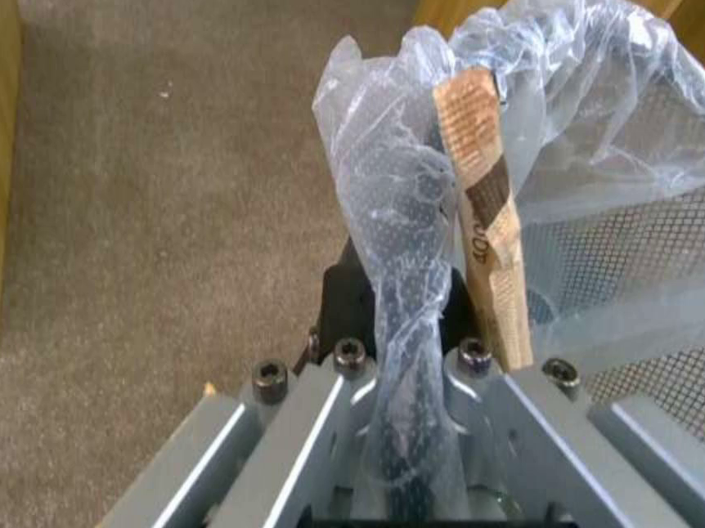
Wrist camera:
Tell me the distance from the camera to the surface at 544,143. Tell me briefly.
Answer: About 5.6 inches.
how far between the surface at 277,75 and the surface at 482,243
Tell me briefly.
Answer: Around 25.7 inches.
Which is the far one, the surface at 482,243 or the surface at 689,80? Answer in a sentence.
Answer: That would be the surface at 689,80.
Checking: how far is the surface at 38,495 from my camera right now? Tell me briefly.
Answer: 12.7 inches.
